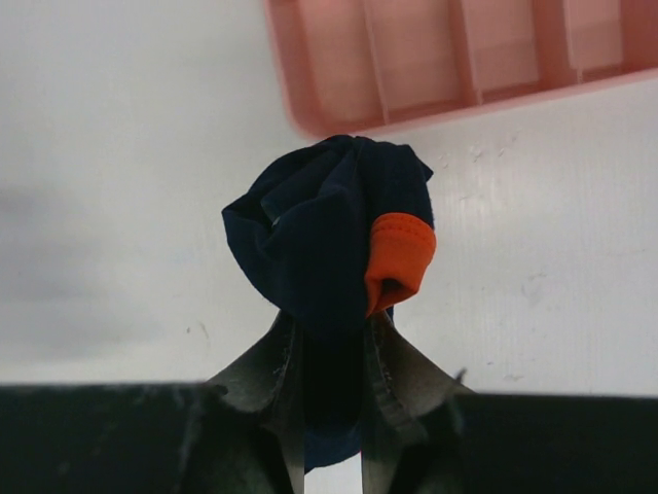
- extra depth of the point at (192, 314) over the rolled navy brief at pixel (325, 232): 32.1cm
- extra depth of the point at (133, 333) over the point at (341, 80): 8.9cm
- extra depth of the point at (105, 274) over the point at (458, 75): 9.1cm
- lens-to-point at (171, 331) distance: 44.6cm
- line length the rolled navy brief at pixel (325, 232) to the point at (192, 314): 35.5cm
